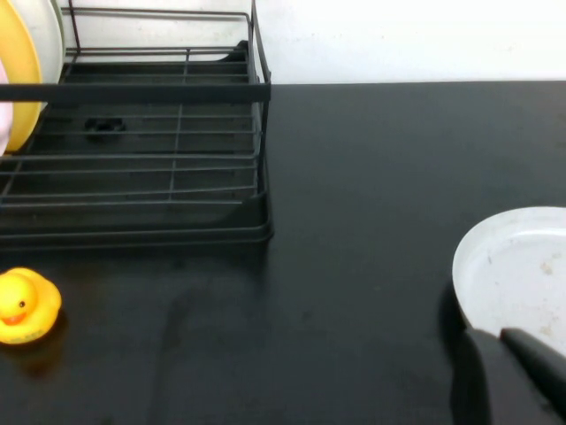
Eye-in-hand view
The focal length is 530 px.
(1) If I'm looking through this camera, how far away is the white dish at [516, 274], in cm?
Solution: Roughly 42.3 centimetres
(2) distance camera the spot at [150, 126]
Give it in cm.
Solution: Roughly 56.3 centimetres
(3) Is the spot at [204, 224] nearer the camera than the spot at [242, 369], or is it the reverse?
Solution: The spot at [242, 369]
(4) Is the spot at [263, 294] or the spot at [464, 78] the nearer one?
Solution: The spot at [263, 294]
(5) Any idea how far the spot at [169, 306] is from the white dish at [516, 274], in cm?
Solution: Roughly 26.8 centimetres
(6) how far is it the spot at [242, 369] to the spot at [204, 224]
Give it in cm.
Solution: Roughly 13.5 centimetres
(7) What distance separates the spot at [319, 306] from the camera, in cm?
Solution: Roughly 39.7 centimetres
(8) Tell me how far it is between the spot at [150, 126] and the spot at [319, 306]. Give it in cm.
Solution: Roughly 28.6 centimetres
